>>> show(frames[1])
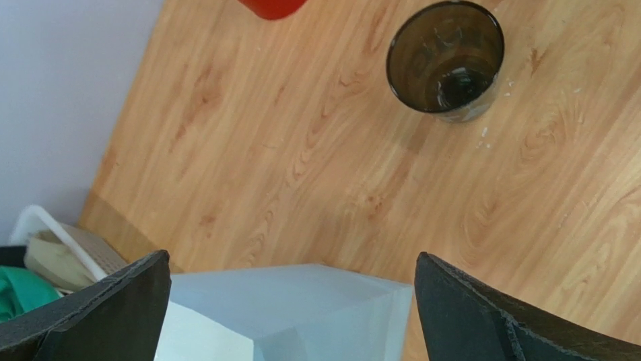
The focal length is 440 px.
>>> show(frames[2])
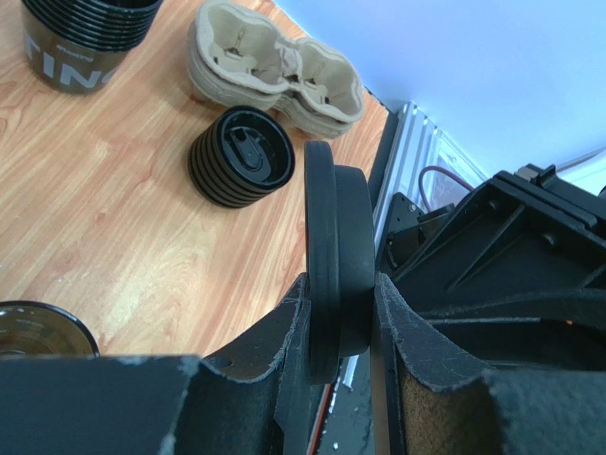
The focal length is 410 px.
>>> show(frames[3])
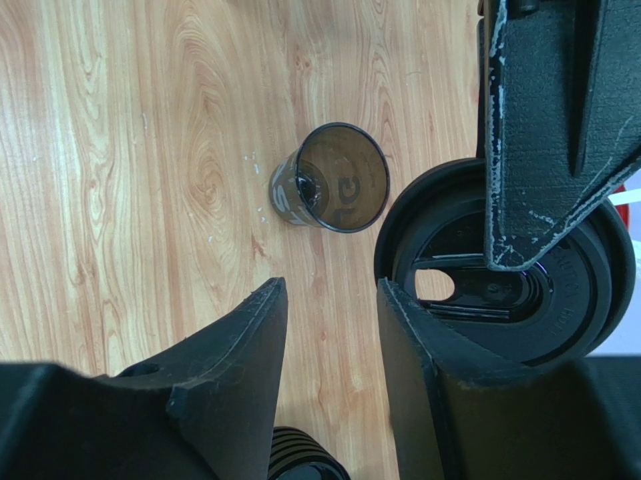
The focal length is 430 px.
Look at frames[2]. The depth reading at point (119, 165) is 40.8 cm.
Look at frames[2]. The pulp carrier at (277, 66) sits 46.9 cm from the camera.
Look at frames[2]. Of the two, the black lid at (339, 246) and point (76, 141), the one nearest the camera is the black lid at (339, 246).
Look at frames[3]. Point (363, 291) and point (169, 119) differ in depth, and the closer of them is point (169, 119).
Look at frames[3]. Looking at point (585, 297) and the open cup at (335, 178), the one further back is the open cup at (335, 178).
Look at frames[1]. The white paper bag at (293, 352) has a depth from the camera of 22.1 cm.
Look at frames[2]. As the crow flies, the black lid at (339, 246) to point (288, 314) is 2.5 cm.
